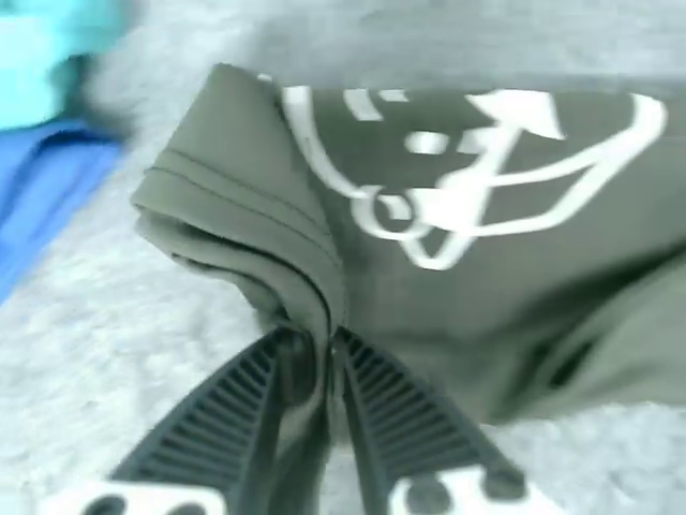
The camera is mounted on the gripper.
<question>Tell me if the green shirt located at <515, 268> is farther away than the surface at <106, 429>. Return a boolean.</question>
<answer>false</answer>
